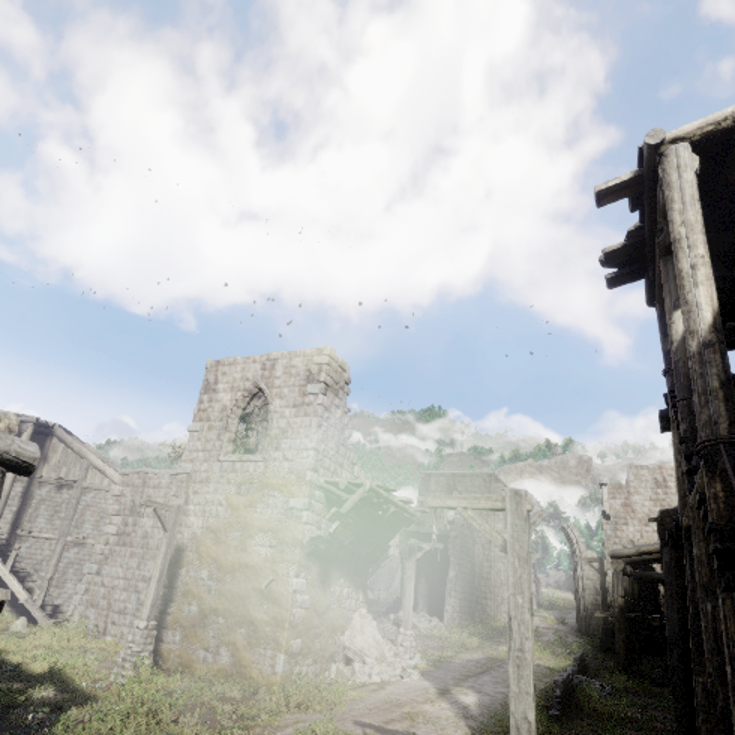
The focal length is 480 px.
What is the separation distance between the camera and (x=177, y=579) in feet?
53.3

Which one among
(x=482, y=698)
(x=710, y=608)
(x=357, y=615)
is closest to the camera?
(x=710, y=608)

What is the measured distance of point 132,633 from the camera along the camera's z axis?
13879mm

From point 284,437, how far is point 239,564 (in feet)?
14.9

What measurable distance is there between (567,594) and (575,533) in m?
33.4

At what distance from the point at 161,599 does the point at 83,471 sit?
13307mm

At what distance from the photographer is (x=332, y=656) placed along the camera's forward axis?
1637 cm

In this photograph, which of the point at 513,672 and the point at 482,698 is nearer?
the point at 513,672

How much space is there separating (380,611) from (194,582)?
28533 millimetres

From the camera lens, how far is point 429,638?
84.2 feet

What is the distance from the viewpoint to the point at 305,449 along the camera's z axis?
16.7m

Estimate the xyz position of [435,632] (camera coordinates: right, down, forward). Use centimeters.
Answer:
(370, 1491, 2668)

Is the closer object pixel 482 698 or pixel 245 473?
pixel 482 698

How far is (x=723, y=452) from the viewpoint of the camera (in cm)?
581

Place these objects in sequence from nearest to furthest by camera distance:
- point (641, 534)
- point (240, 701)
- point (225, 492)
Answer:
point (240, 701) → point (225, 492) → point (641, 534)

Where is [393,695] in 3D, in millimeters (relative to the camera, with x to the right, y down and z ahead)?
(712, 9628, 13787)

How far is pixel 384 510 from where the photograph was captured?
18.2m

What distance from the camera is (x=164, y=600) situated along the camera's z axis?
52.7ft

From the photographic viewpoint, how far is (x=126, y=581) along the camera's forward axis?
18.6 meters

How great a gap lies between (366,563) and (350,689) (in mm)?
5270

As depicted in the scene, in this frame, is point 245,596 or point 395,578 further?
point 395,578

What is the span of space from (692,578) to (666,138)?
25.7 ft

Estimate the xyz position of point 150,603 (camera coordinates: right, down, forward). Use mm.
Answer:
(-6789, 7395, 14248)
